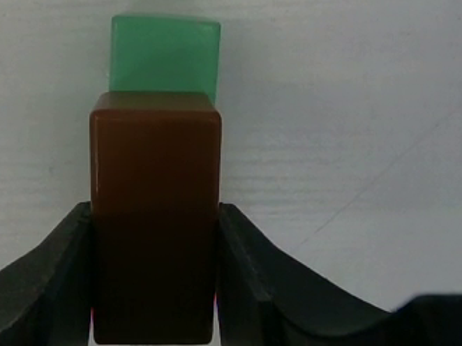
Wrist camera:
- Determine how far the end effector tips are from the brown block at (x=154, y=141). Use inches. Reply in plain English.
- Distance from the fingertips to the brown block at (x=154, y=141): 1.2 in.
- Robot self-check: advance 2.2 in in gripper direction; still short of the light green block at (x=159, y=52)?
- nope
